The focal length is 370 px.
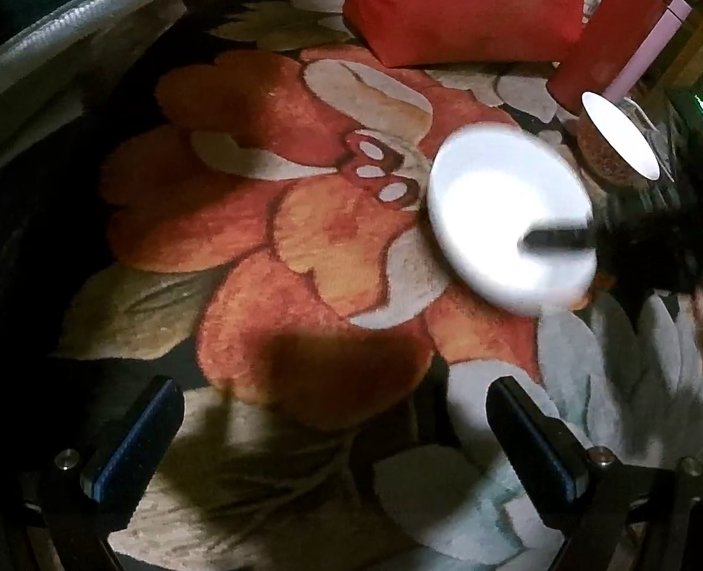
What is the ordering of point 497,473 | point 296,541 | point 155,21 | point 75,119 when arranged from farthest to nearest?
1. point 155,21
2. point 75,119
3. point 497,473
4. point 296,541

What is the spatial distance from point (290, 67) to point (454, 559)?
0.364 m

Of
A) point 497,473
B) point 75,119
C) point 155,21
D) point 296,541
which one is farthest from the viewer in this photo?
point 155,21

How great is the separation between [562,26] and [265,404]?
0.431 m

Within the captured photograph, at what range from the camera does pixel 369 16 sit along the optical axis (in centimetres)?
26.3

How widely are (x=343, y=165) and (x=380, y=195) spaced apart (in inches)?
1.26

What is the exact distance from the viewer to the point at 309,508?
15.3 centimetres

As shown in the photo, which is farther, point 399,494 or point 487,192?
point 487,192

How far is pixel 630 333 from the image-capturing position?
0.240m

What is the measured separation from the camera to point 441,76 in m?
0.308

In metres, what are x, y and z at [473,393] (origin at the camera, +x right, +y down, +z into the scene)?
(0.068, 0.060, 0.194)

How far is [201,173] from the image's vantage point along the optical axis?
0.685 feet

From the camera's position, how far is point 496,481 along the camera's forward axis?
0.576 feet

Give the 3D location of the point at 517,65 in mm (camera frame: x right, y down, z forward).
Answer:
(207, -268, 365)

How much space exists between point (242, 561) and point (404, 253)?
19.1cm

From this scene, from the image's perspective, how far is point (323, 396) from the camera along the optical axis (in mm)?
176

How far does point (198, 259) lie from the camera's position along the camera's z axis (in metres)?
0.188

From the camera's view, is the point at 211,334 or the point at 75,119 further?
the point at 75,119

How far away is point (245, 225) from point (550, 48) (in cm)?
37.7

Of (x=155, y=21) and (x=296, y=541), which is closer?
(x=296, y=541)

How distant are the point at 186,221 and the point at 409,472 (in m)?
0.182

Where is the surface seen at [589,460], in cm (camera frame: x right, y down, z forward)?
(5.7, 4.2, 6.8)

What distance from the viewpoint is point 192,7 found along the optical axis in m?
0.282
